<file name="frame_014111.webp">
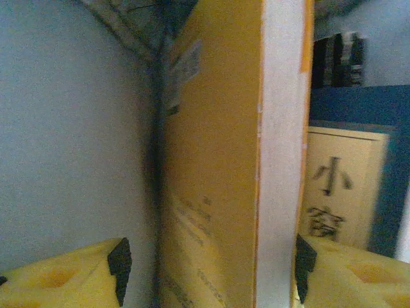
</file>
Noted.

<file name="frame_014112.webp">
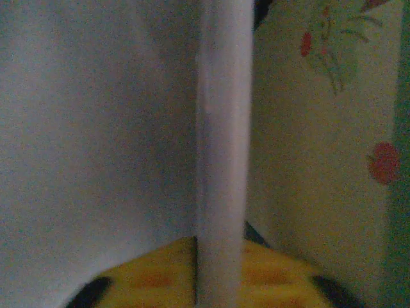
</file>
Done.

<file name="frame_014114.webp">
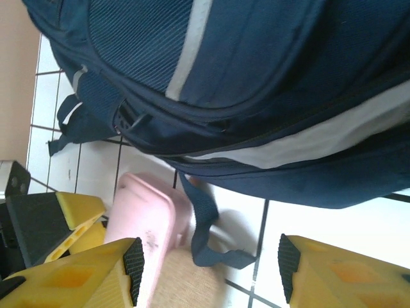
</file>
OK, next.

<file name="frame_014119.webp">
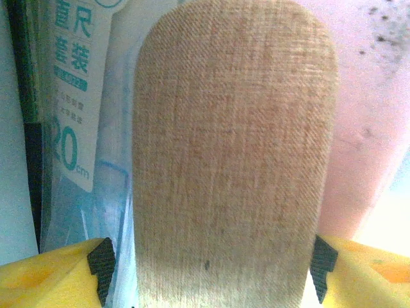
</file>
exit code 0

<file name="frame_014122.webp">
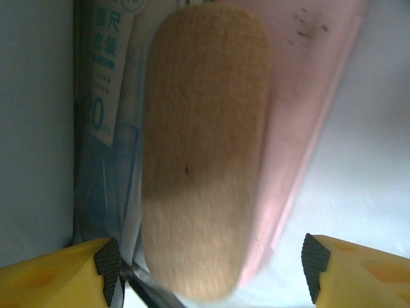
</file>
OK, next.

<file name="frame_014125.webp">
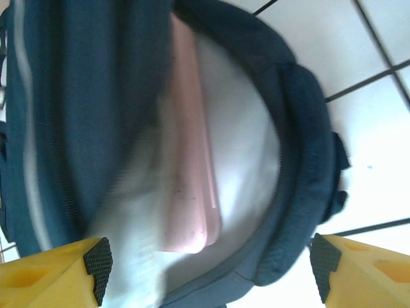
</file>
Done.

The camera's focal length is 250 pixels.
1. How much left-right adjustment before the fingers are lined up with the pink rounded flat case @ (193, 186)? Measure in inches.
Left by 0.5 in
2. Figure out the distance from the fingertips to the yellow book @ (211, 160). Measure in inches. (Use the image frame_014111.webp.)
1.3 in
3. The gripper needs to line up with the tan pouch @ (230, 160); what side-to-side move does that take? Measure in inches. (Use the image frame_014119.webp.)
Right by 0.2 in
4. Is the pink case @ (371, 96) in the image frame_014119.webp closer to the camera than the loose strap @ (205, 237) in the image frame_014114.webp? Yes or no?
Yes
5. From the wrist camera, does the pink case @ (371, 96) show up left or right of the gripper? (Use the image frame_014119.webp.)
Right
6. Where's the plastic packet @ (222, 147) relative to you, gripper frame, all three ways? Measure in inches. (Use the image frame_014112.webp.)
Right by 0.1 in; up by 1.9 in; back by 0.6 in
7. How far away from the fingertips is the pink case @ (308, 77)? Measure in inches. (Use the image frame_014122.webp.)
3.7 in
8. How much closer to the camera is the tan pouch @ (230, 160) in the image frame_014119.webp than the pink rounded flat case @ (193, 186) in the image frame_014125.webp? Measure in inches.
5.6 in
